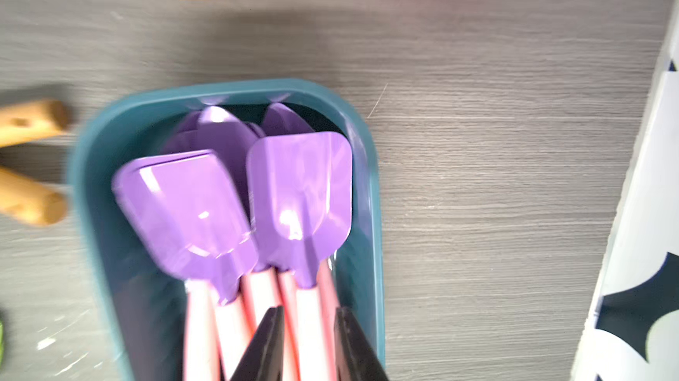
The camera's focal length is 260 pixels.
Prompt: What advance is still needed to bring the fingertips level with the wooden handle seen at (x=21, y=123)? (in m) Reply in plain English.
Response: The forward distance from the fingertips along the gripper's pointing direction to the wooden handle seen at (x=21, y=123) is 0.100 m.

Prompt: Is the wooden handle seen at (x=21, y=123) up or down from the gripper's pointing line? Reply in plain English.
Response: In the end effector's frame, the vertical direction toward the wooden handle seen at (x=21, y=123) is up.

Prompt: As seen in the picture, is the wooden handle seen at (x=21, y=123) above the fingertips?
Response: Yes.

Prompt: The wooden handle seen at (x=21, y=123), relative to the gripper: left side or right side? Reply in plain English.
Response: The wooden handle seen at (x=21, y=123) lies to the gripper's left.

